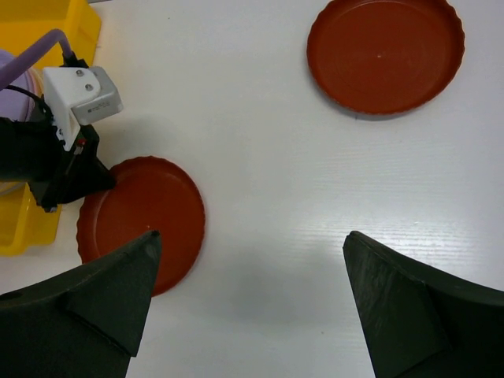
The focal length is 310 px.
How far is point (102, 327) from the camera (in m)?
0.09
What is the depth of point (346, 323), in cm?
32.3
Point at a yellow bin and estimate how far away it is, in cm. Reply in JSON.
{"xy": [27, 20], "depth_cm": 48.9}
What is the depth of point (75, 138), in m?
0.28
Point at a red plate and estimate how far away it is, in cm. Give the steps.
Position in the image: (383, 57)
Edges: (307, 57), (461, 57)
Apparent size = 461 − 307 = 154 px
Real size ≈ 17.3 cm
Depth = focal length × real size ÷ apparent size = 310 × 17.3 ÷ 154 = 34.8 cm
